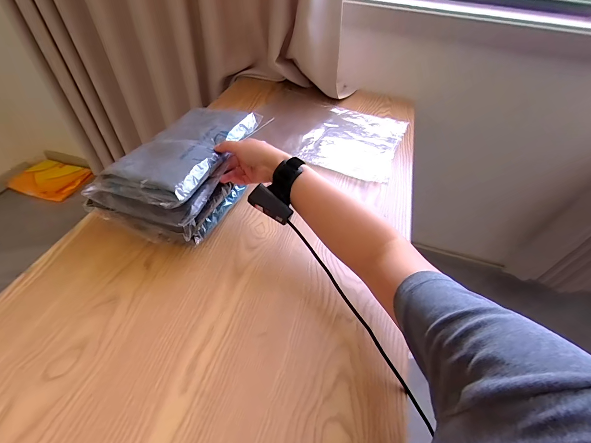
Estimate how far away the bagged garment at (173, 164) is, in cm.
49.9
